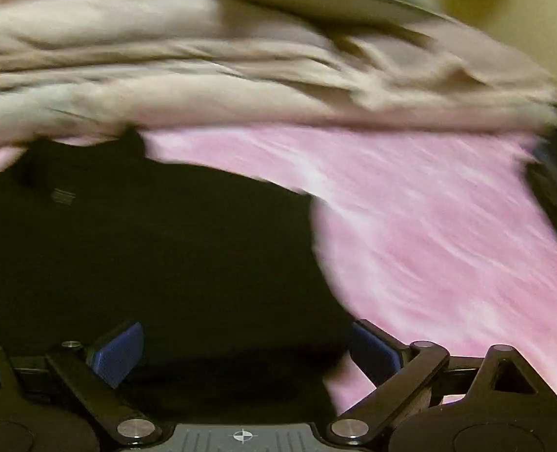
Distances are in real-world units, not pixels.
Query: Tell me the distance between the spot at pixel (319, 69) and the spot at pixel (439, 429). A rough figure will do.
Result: 21 in
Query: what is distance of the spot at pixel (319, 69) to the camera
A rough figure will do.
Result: 21 in
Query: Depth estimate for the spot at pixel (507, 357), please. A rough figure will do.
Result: 3 in
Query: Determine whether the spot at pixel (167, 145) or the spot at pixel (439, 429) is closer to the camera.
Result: the spot at pixel (439, 429)
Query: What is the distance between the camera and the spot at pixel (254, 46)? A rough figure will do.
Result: 20 in
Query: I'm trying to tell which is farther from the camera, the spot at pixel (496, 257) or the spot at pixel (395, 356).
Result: the spot at pixel (496, 257)
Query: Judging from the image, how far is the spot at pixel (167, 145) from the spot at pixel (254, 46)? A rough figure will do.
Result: 8 in
